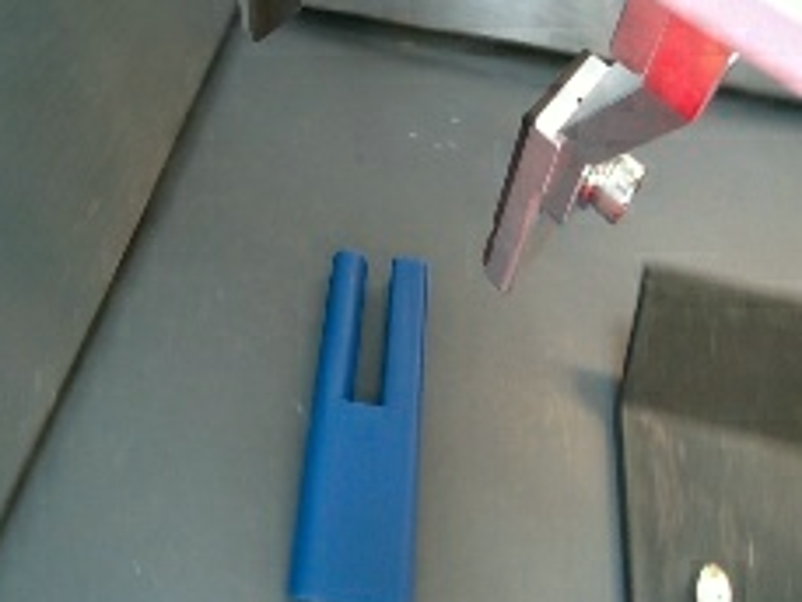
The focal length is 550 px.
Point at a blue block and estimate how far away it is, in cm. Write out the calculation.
Pixel: (355, 537)
Edges: (309, 432), (417, 444)
Apparent size = √((417 − 309)² + (444 − 432)²) = 109 px
True size ≈ 3.7 cm
Depth = focal length × true size / apparent size = 550 × 3.7 / 109 = 18.7 cm
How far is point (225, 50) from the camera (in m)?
0.31
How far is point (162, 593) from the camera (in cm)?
18.0
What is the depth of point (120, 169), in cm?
24.0
